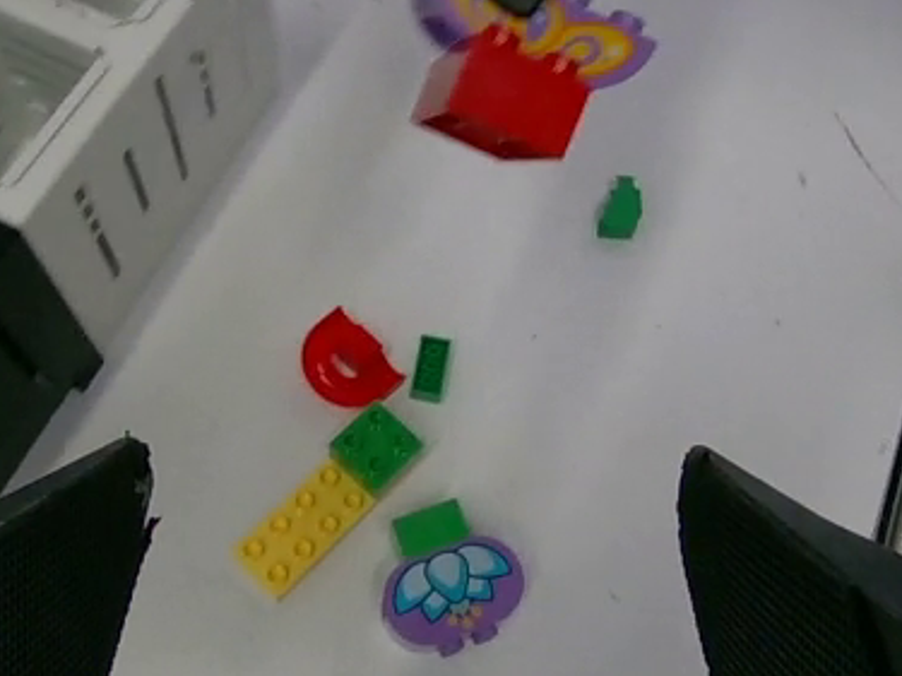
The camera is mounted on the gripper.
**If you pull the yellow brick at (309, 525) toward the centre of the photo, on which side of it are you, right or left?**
right

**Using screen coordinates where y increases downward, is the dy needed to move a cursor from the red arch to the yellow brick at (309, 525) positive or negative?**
positive

